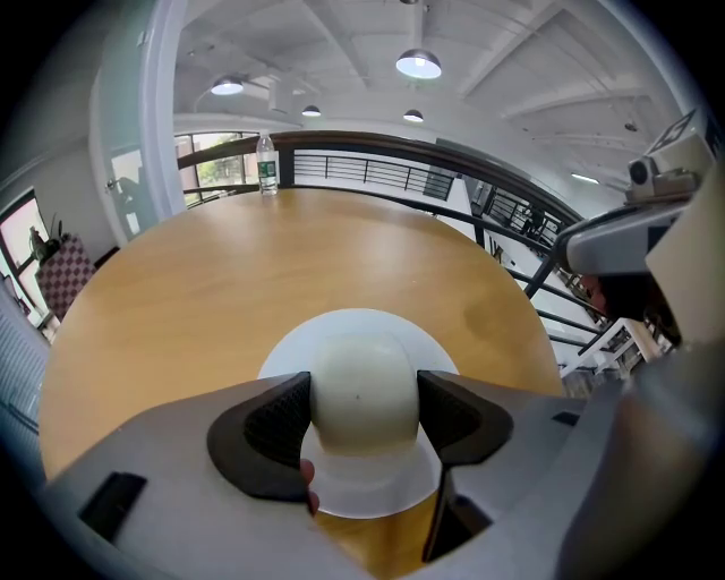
**Could you estimate how far the cream ball is from the camera?**
The camera is separated from the cream ball by 7.1 cm.

**Where along the depth axis is the dark curved railing @ (374, 141), counting from the camera?**
The z-distance from the camera to the dark curved railing @ (374, 141) is 49.5 cm.

